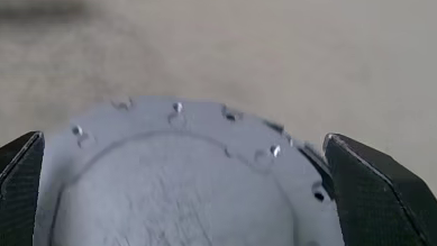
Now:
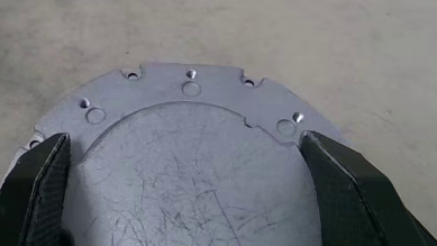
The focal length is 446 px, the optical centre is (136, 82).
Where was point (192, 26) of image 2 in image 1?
[207, 61]
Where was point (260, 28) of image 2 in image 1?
[269, 64]
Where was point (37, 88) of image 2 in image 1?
[63, 115]
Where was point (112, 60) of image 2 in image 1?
[133, 90]
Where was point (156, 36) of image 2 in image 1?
[173, 70]
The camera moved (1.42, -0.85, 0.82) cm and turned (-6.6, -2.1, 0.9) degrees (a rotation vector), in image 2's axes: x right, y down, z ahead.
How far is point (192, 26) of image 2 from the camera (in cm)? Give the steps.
In image 1: (207, 61)
Lens distortion: small
Corrected for the turn = (207, 61) rotated by (6.6, 2.1, -0.9) degrees = (224, 7)
Shift in x = 224 − 192 = 32 px
Pixels from centre = 224 − 136 = 88 px
Depth = (focal length × move right − pixels from centre × move ahead) ÷ shift = (446 × 1.42 − 88 × 0.82) ÷ 32 = (633.32 − 72.16) ÷ 32 = 561.16 ÷ 32 = 17.5 cm
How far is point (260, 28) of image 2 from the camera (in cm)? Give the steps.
In image 1: (269, 64)
Lens distortion: small
Corrected for the turn = (269, 64) rotated by (6.6, 2.1, -0.9) degrees = (288, 9)
Shift in x = 288 − 260 = 28 px
Pixels from centre = 288 − 136 = 152 px
Depth = (focal length × move right − pixels from centre × move ahead) ÷ shift = (446 × 1.42 − 152 × 0.82) ÷ 28 = (633.32 − 124.64) ÷ 28 = 508.68 ÷ 28 = 18.2 cm
